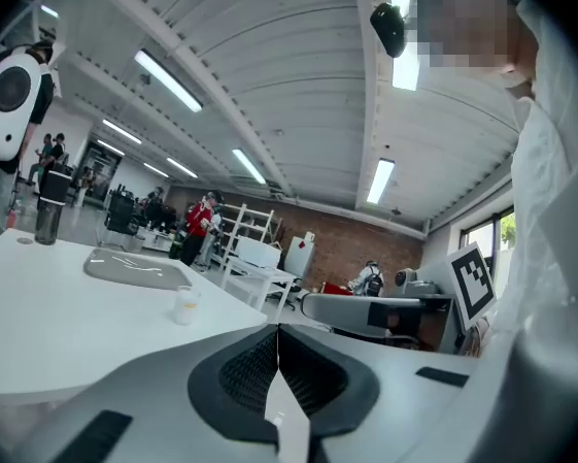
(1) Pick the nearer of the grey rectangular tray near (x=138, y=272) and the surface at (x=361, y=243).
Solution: the grey rectangular tray near (x=138, y=272)
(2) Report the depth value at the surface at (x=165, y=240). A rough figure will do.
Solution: 316 cm
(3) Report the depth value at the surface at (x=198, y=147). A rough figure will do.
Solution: 356 cm
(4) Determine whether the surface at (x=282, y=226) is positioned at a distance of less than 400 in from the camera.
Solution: yep
